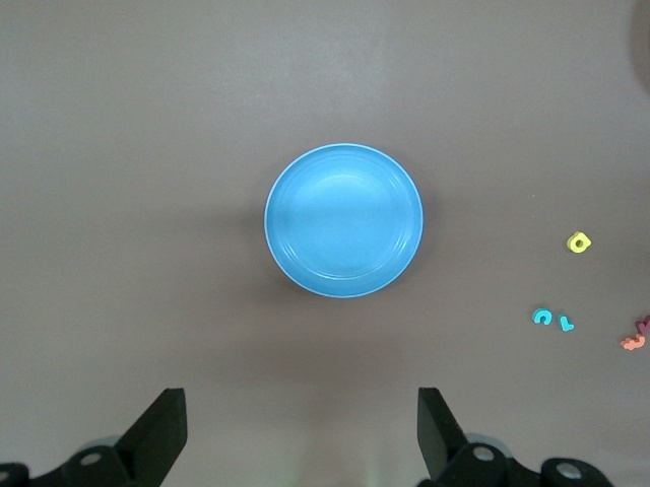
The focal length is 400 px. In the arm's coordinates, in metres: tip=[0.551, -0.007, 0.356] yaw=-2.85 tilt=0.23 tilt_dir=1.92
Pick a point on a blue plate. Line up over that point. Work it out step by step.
Blue plate: pixel (342, 221)
Spot straight below the gripper: (315, 210)
Error right in the image ≈ 0.034 m
Error up in the image ≈ -0.016 m
Image right, in the arm's axes = (cos(yaw), sin(yaw)) = (cos(-2.85), sin(-2.85)) = (-0.958, -0.287)
Image up, in the arm's axes = (-sin(yaw), cos(yaw)) = (0.287, -0.958)
Move = error right × image right + error up × image up = 0.034 × (-0.958, -0.287) + (-0.016) × (0.287, -0.958) = (-0.037, 0.006) m
New position = tip + move = (0.551, -0.007) + (-0.037, 0.006) = (0.514, -0.001) m
Length of the move = √((-0.037)² + 0.006²) = 0.037 m
Lined up before the move (within 0.02 m)? 0.037 ≥ 0.02, so no
